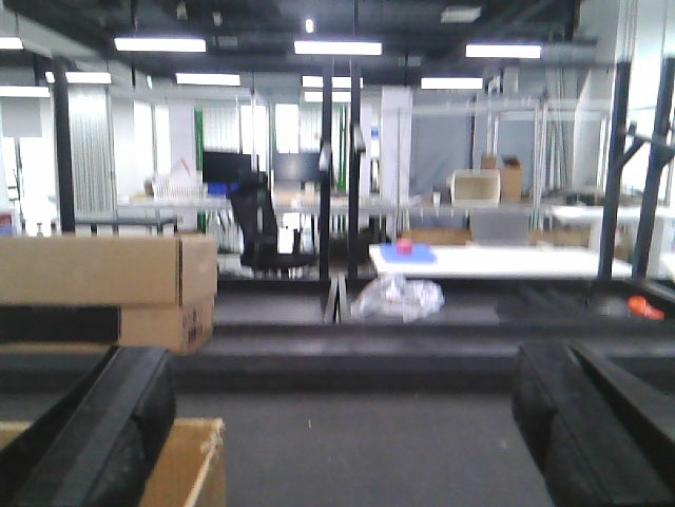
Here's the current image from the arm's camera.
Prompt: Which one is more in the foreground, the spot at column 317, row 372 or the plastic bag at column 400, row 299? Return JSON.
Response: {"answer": "spot at column 317, row 372"}

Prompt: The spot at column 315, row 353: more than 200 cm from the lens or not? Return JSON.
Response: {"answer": false}

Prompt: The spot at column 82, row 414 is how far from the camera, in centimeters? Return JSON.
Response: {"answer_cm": 8.5}

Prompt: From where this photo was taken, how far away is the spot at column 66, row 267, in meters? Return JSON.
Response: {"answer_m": 0.957}

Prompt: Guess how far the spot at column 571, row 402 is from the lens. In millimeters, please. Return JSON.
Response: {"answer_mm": 87}

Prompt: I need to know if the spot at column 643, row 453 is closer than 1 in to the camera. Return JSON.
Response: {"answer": false}

